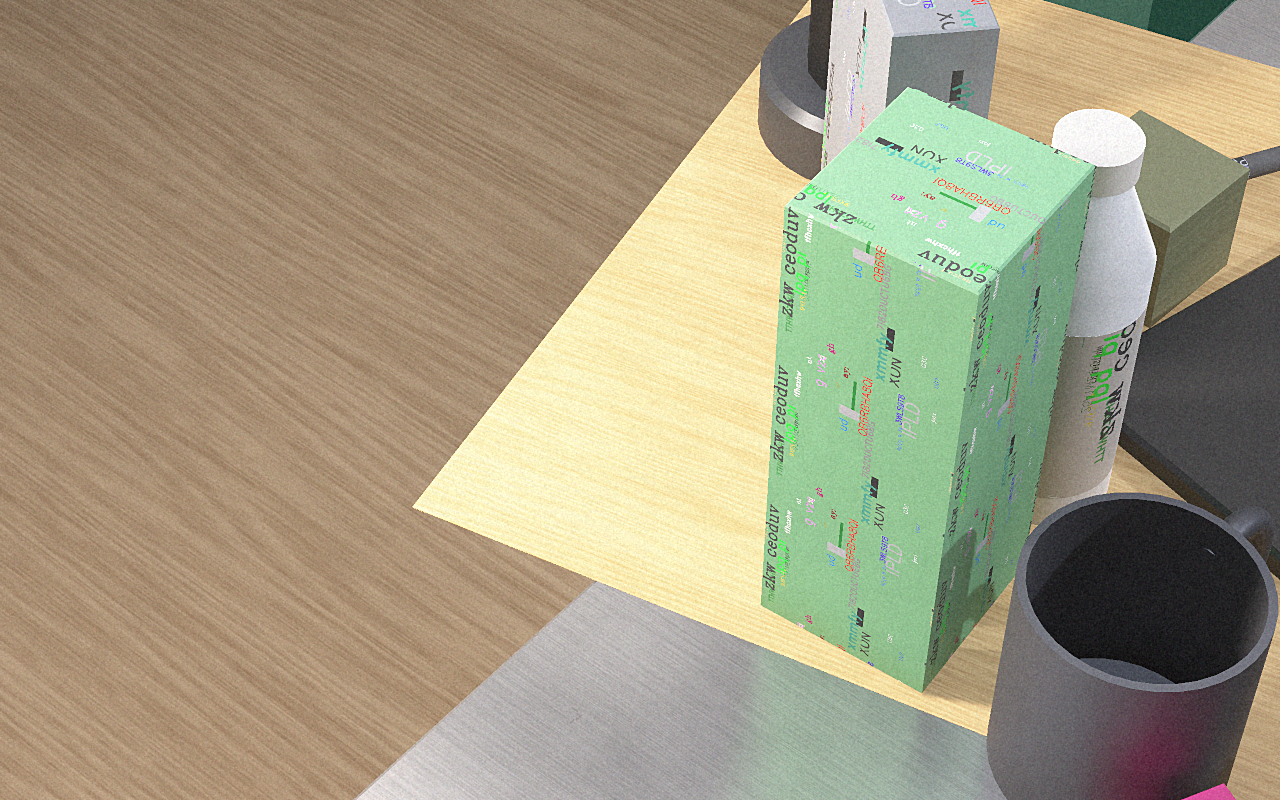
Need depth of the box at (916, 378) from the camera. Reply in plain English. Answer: In this image, the depth of the box at (916, 378) is roughly 71.3 cm.
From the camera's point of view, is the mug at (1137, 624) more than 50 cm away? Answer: yep
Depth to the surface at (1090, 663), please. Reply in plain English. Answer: From the viewpoint of this photo, the surface at (1090, 663) is 81.4 cm away.
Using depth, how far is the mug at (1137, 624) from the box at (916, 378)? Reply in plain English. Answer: Measured in 3D, the distance from the mug at (1137, 624) to the box at (916, 378) is 14.8 cm.
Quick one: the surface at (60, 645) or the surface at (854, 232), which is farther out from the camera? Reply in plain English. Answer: Between the surface at (854, 232) and the surface at (60, 645), the greater distance from the camera belongs to the surface at (60, 645).
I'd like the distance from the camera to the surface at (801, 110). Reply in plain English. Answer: The camera's distance to the surface at (801, 110) comes out to 98.0 cm.
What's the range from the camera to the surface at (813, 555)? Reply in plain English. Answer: From the lens, the surface at (813, 555) is about 79.9 cm away.
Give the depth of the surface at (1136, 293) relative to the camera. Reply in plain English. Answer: The surface at (1136, 293) is at a depth of 78.9 cm.
